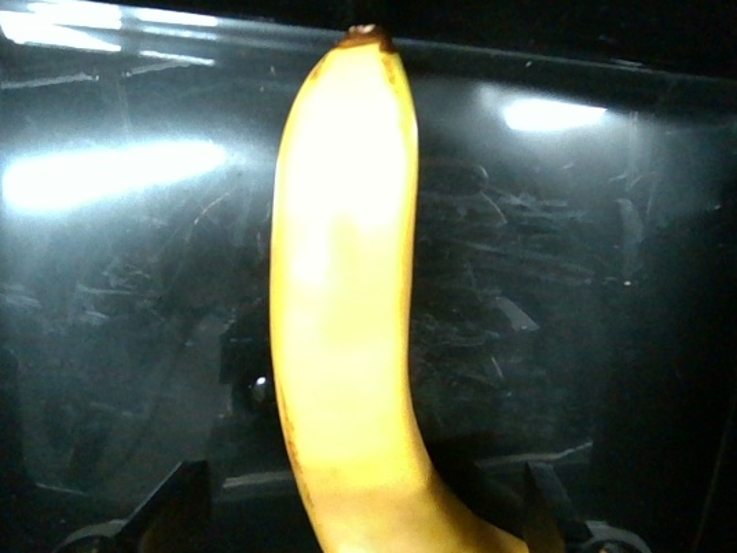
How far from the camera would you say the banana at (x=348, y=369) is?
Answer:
12.9 centimetres
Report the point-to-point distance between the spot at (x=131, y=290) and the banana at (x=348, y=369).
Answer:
8.1 centimetres
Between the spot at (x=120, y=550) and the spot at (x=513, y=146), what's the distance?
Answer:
13.8 centimetres
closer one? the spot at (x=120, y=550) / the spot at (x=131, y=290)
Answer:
The spot at (x=120, y=550)
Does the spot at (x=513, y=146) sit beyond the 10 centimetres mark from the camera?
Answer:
Yes
